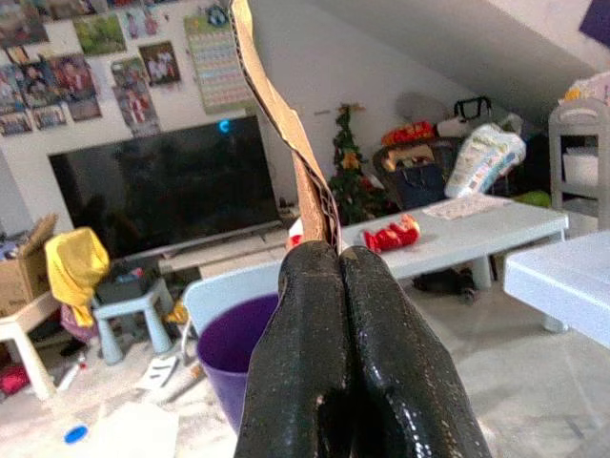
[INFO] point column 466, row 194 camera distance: 1686mm
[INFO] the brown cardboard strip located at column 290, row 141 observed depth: 101mm
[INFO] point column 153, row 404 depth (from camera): 1417mm
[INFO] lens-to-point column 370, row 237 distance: 1233mm
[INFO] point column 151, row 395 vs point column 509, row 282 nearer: point column 509, row 282
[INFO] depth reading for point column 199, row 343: 718mm
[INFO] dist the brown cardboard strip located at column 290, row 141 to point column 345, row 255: 33mm
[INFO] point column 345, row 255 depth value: 92mm
